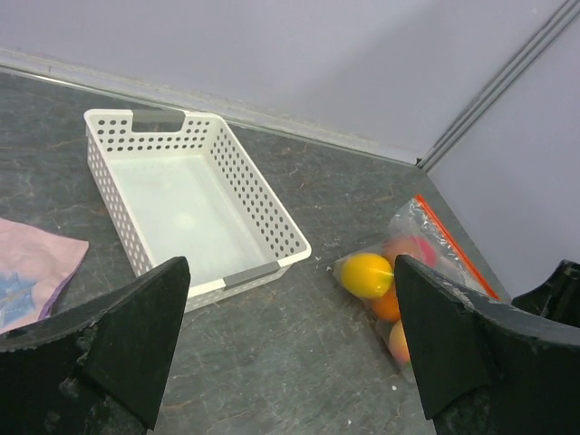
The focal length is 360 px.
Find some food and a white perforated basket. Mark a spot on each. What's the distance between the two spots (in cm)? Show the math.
Food: pixel (365, 272), depth ≈ 51.7 cm
White perforated basket: pixel (184, 192), depth ≈ 55.0 cm
Gap in the image plane ≈ 30.0 cm
Depth gap = 55.0 − 51.7 = 3.3 cm
Total distance = √(gap in the image plane² + depth gap²) = √(30.0² + 3.3²) = 30.2 cm
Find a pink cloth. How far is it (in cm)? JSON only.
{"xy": [41, 260], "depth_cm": 37.7}
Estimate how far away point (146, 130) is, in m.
0.526
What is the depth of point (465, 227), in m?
0.940
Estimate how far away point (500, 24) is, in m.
0.791
